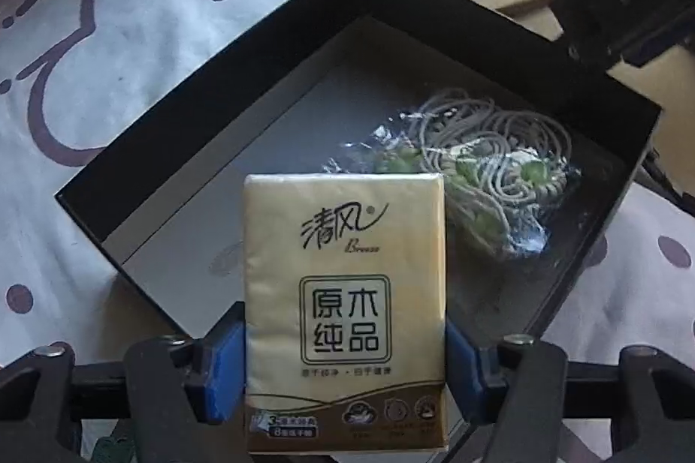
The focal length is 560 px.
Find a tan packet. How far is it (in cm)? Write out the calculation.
Position in the image: (341, 255)
Endpoints: (344, 175), (346, 451)
Apparent size = √((346 - 344)² + (451 - 175)²) = 276 px
Actual size ≈ 7.0 cm
Depth = focal length × actual size / apparent size = 560 × 7.0 / 276 = 14.2 cm
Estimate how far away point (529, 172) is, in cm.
23.7
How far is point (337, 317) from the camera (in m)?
0.133
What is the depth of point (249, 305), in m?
0.134
